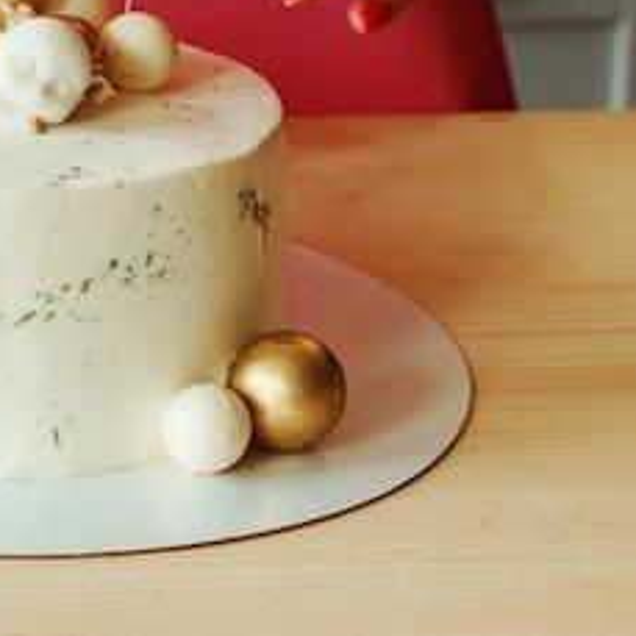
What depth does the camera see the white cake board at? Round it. 43 in
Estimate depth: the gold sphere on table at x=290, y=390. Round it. 44 in
